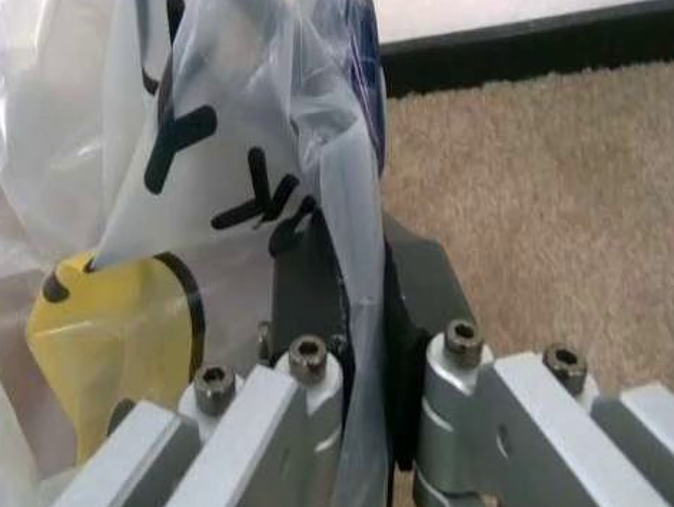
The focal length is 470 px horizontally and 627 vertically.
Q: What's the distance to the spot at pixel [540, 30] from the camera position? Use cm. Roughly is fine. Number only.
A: 41
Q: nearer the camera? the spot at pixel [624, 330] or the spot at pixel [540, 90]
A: spot at pixel [624, 330]
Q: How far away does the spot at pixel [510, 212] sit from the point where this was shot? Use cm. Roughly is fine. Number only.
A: 41
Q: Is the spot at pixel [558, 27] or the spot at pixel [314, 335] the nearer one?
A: spot at pixel [314, 335]
